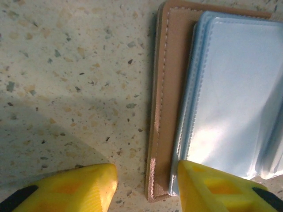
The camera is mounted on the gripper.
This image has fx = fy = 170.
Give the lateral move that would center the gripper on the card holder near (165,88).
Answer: Right by 0.010 m
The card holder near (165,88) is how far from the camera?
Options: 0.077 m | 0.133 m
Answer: 0.077 m
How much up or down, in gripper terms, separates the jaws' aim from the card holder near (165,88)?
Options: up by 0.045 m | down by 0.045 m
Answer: up by 0.045 m
